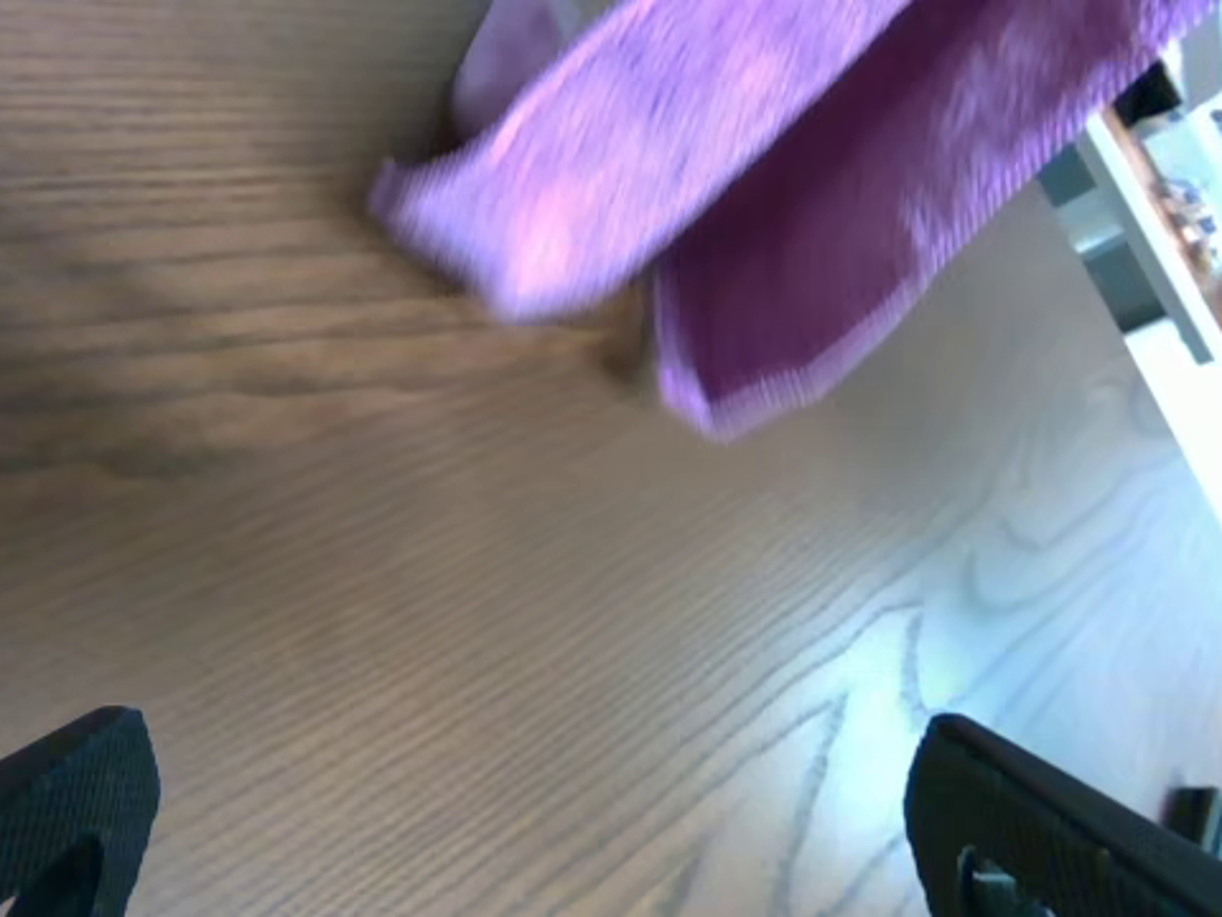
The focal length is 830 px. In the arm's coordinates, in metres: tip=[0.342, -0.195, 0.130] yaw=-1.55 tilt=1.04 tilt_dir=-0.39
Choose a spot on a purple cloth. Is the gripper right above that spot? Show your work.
Purple cloth: at (724, 103)
Spot straight below the gripper: (188, 804)
Offset right in the image ~ 0.077 m
Offset up in the image ~ 0.173 m
Image right, in the arm's axes = (cos(yaw), sin(yaw)) = (cos(-1.55), sin(-1.55)) = (0.021, -1.000)
Image up, in the arm's axes = (-sin(yaw), cos(yaw)) = (1.000, 0.021)
Move = offset right * image right + offset up * image up = 0.077 * (0.021, -1.000) + 0.173 * (1.000, 0.021) = (0.175, -0.073) m
Goal = tip + move = (0.342, -0.195) + (0.175, -0.073) = (0.517, -0.268) m
Length of the move = sqrt(0.175**2 + (-0.073)**2) = 0.190 m
Lined up (within 0.02 m)? 0.190 >= 0.02, so no
